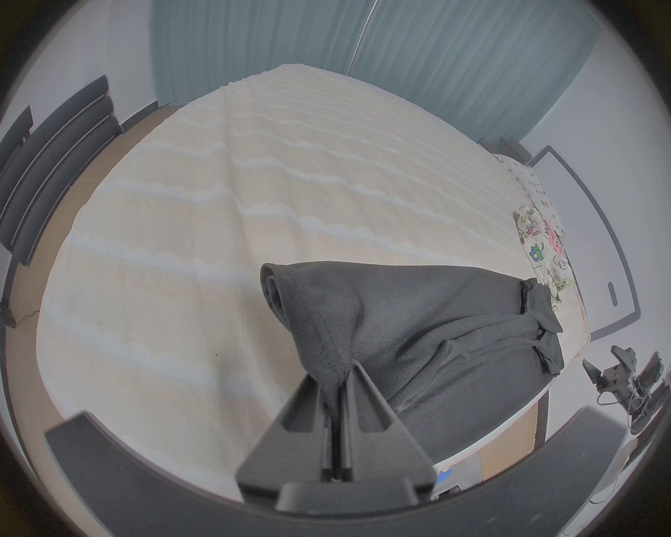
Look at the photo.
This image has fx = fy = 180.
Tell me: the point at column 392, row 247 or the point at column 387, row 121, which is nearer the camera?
point at column 392, row 247
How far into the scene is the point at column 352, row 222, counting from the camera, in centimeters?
19
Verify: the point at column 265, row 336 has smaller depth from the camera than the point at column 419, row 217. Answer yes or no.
Yes.
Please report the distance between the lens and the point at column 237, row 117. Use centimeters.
23
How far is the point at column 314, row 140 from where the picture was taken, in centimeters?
25
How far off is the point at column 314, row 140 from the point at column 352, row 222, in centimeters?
17
